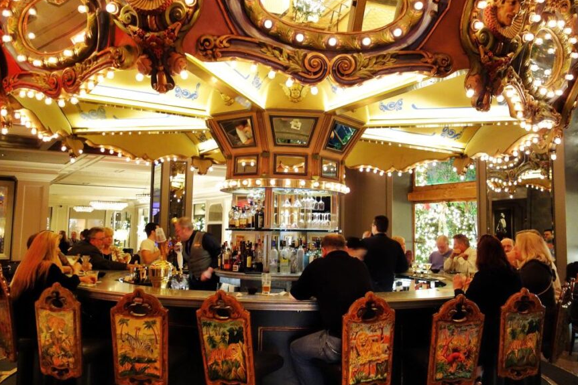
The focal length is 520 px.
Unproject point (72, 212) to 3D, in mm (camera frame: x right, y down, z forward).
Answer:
(-9967, 921, 24050)

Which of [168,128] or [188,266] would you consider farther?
[168,128]

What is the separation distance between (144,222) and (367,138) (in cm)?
1731

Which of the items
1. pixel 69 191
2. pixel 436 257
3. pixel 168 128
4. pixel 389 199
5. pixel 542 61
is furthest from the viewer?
pixel 69 191

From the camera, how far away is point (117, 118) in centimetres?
665

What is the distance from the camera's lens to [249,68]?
497 cm

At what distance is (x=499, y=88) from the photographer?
4.00 m

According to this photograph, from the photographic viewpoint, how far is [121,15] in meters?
3.50

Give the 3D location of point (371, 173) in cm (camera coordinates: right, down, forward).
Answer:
(201, -46, 1252)

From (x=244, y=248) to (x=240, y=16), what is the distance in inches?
123

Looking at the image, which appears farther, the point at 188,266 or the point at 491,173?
the point at 491,173

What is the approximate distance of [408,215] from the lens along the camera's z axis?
12370 mm

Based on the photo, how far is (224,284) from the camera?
597 centimetres

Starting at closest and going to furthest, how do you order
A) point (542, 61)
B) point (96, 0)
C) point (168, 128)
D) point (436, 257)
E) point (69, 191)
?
point (96, 0) < point (542, 61) < point (168, 128) < point (436, 257) < point (69, 191)

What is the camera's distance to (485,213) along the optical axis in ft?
31.5

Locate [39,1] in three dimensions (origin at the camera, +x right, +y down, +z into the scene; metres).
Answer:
(-1.93, -1.49, 4.00)

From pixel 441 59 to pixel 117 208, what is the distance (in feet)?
60.2

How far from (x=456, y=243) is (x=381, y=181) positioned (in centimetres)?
546

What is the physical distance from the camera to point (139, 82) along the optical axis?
5.36 metres

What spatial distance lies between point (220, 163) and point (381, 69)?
539 centimetres

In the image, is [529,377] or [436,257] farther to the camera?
[436,257]

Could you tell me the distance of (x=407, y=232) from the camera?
40.3 ft

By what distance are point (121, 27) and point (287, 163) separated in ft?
9.06
